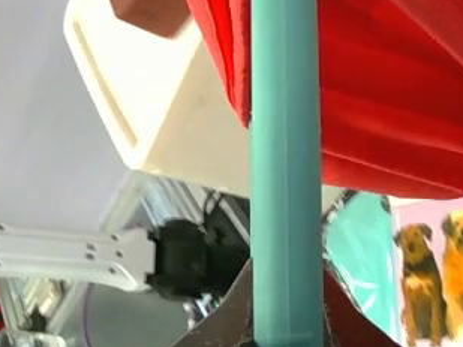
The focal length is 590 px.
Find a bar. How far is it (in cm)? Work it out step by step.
Position in the image: (286, 127)
Opposite edges: (252, 234), (319, 232)
Size in the image = √((319 − 252)² + (234 − 232)²) = 67 px
True size ≈ 1.1 cm
Depth = focal length × true size ÷ size in the image = 590 × 1.1 ÷ 67 = 9.7 cm
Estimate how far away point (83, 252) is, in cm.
58.7
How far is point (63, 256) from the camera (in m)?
0.576
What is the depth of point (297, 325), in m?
0.090
